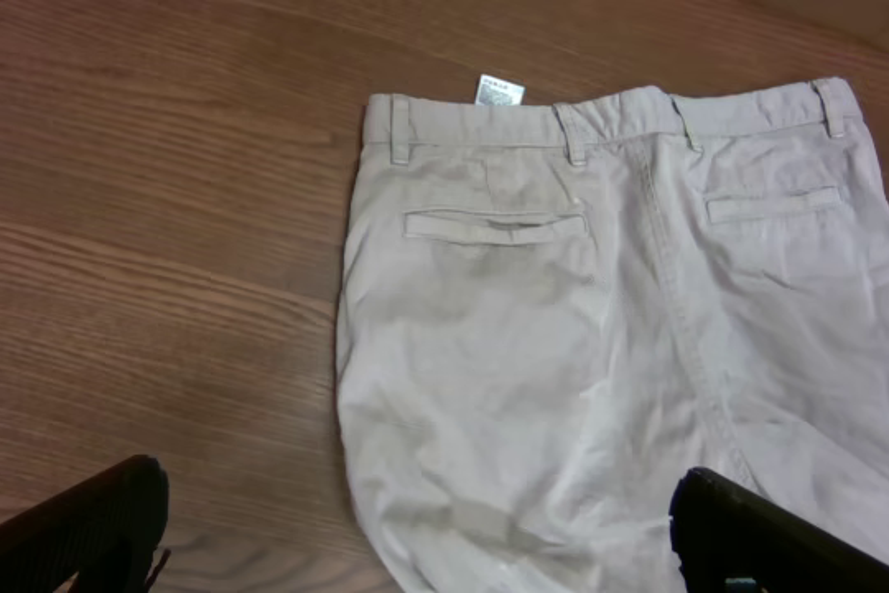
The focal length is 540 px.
The straight-line distance between the gripper tips and the shorts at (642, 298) is 373 millimetres.
Depth aside, aligning with the small white tag needs a move of 58 millimetres right and 32 millimetres up.
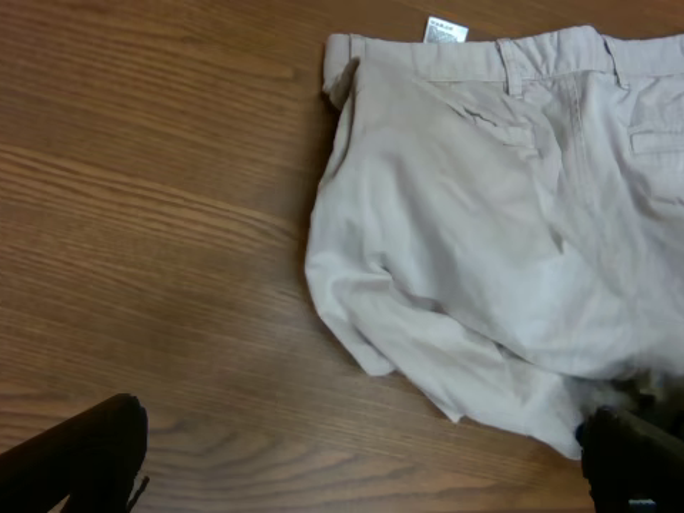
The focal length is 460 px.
The straight-line distance between the gripper tips and the shorts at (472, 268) is 231 millimetres.
Depth aside, aligning with the small white tag needs a move of 67 millimetres right and 71 millimetres up.
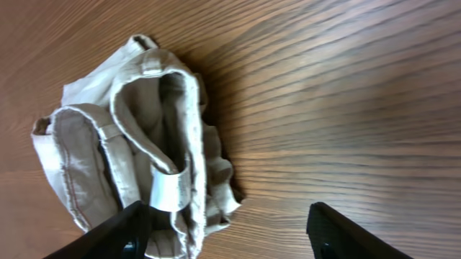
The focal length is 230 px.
The straight-line distance between the gripper tips and the small white tag at (170, 193) is 126 millimetres.
